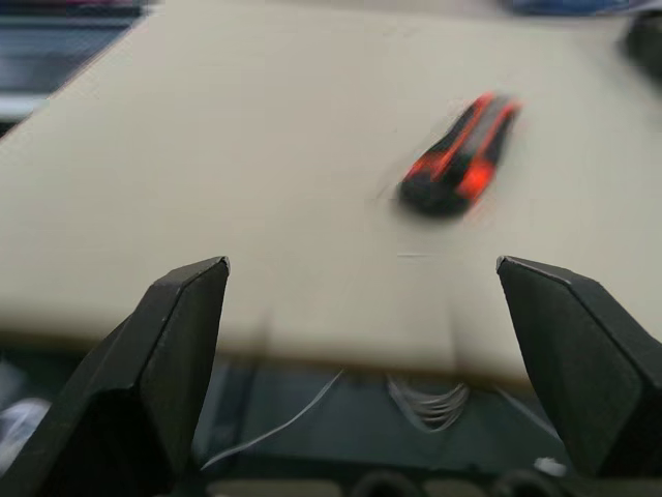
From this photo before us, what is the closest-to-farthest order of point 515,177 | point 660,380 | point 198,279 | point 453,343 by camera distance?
point 660,380, point 198,279, point 453,343, point 515,177

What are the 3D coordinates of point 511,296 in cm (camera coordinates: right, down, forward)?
(4.3, 1.1, 9.8)

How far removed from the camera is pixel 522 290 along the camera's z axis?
92mm

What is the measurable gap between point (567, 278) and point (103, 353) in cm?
8.3

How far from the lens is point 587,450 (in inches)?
2.72

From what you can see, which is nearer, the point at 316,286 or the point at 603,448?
the point at 603,448

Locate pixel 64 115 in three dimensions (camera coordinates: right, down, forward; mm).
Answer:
(-168, -86, 255)

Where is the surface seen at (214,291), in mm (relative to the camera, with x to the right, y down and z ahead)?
(-26, 9, 92)

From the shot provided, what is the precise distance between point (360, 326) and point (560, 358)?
0.285 ft

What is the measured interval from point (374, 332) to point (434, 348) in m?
0.023

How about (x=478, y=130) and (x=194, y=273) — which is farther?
(x=478, y=130)

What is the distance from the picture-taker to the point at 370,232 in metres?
0.190

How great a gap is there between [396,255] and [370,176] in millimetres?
55

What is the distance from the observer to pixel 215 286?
0.094 m

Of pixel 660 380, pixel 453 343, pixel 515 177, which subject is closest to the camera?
pixel 660 380

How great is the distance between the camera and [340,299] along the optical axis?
0.165 metres

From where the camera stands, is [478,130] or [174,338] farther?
[478,130]

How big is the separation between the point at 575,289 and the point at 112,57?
35.8cm

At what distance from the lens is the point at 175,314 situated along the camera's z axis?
0.231 feet

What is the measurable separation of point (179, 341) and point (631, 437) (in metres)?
0.074

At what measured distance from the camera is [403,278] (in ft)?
0.567

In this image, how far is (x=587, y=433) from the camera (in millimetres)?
69

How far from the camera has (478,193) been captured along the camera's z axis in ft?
0.669
